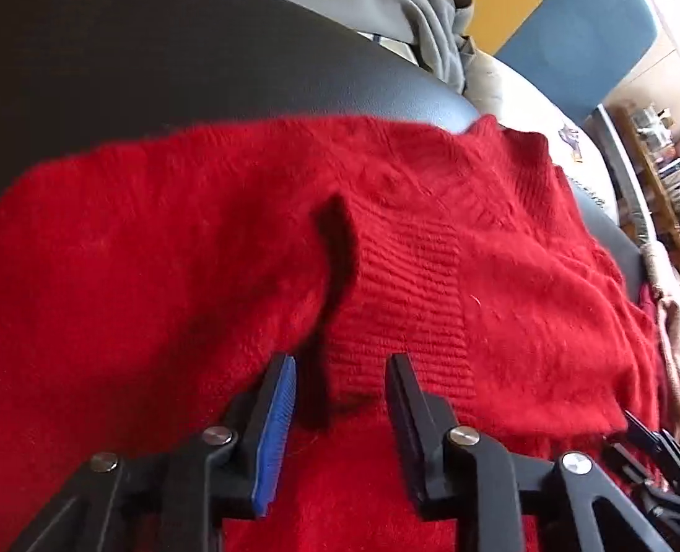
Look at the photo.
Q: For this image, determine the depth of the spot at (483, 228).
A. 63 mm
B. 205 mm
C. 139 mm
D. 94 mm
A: B
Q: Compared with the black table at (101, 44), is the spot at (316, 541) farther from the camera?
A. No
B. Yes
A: A
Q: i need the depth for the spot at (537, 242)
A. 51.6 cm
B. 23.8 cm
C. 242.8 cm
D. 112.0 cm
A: B
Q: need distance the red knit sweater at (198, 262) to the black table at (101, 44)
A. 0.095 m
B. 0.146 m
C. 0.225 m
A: B
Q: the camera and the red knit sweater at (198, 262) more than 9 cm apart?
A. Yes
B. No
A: A
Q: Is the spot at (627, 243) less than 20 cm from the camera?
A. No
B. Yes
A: A
